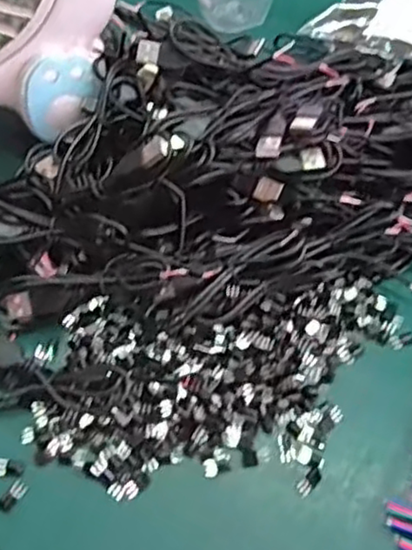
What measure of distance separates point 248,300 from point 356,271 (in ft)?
0.21

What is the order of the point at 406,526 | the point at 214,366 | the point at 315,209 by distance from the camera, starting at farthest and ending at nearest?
1. the point at 315,209
2. the point at 214,366
3. the point at 406,526

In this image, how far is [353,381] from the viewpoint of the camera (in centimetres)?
33.0

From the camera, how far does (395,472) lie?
0.30m

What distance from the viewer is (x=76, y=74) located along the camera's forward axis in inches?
15.45

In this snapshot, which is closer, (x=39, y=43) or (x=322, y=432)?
(x=322, y=432)

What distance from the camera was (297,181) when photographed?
1.159 feet

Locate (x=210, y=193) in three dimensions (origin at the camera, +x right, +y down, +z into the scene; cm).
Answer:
(0.3, -4.5, 37.0)

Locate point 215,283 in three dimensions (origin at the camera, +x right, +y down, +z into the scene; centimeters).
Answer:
(0.5, 0.4, 34.1)

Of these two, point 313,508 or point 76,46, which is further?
point 76,46

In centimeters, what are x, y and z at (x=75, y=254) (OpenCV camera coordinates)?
(-7.0, -1.2, 36.5)

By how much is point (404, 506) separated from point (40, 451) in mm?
163

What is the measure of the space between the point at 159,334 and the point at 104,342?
0.03m

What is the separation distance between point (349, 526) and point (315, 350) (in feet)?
0.26

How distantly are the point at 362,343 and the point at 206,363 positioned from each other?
80 millimetres

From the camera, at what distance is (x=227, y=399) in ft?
1.05

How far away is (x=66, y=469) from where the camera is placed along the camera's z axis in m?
0.32

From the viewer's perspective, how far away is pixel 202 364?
0.33m

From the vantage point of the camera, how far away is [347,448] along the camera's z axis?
1.021 feet

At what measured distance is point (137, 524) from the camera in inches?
11.88

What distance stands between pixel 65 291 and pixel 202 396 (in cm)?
9.0

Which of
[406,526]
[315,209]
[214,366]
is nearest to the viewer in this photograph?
[406,526]

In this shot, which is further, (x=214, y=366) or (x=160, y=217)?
(x=160, y=217)
